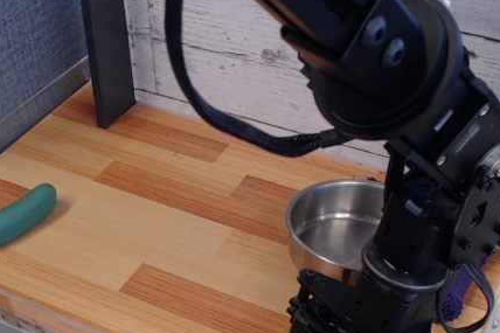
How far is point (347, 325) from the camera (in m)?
0.357
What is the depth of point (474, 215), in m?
0.289
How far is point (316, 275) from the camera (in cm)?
38.2
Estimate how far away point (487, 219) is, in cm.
29.9
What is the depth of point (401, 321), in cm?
33.3
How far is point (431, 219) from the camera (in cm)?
29.7
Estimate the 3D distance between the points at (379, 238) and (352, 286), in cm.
5.9
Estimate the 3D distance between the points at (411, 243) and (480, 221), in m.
0.030
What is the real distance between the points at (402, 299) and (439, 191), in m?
0.052
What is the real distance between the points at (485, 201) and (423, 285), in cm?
4.9
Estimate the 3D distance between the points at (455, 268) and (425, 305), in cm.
3.9
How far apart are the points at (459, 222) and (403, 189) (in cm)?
3.3
